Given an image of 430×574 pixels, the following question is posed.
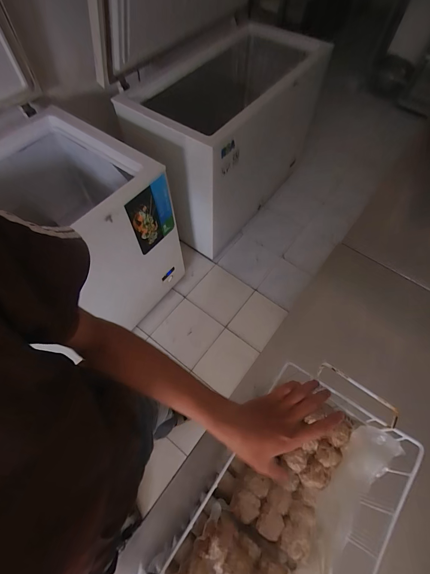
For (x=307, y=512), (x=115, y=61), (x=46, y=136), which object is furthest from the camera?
(x=46, y=136)

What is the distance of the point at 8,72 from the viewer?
0.993 meters

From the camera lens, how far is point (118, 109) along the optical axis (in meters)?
1.185

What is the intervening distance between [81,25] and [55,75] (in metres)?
0.269

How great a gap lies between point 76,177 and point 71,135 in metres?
0.272

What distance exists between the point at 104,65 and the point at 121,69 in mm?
77

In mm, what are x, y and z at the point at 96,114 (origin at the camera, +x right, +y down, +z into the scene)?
(-532, -774, 1244)

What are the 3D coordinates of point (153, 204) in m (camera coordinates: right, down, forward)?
(-0.232, -0.311, 1.045)

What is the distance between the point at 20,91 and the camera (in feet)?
3.467

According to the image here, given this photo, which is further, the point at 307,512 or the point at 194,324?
the point at 194,324

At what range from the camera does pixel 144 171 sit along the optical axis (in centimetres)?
103.0

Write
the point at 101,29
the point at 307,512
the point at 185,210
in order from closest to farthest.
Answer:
the point at 307,512 → the point at 101,29 → the point at 185,210

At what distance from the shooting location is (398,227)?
947mm

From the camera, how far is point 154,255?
126.1 centimetres

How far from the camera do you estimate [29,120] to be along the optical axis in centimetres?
115.2

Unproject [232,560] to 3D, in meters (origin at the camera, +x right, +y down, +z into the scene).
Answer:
(0.023, 0.358, 0.363)

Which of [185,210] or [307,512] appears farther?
[185,210]

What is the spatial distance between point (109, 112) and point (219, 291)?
1.053 meters

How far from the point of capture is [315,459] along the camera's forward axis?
0.428 m

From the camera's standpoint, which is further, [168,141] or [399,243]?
[168,141]

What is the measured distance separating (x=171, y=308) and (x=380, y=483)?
128.4 centimetres

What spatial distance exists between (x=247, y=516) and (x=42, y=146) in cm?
149.7

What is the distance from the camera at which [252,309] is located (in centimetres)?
164.7
